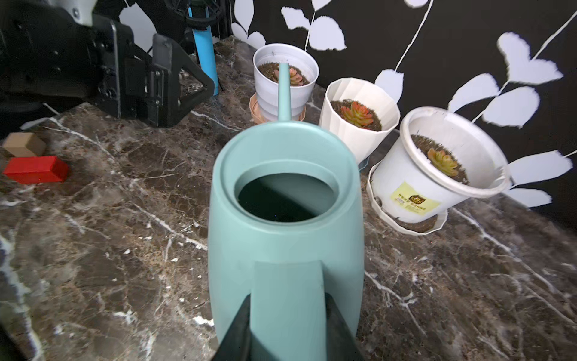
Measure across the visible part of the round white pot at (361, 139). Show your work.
True span ≈ 14.0 cm
Opposite edges: (328, 85), (383, 139)
Apparent span = √((383 - 328)² + (139 - 85)²) = 77 px
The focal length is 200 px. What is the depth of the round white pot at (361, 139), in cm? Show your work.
Depth = focal length × true span / apparent span = 200 × 14.0 / 77 = 36.4 cm
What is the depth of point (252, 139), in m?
0.11
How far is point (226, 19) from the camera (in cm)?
65.2
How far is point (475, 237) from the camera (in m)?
0.41
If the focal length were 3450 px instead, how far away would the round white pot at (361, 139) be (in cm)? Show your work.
Depth = focal length × true span / apparent span = 3450 × 14.0 / 77 = 627.3 cm
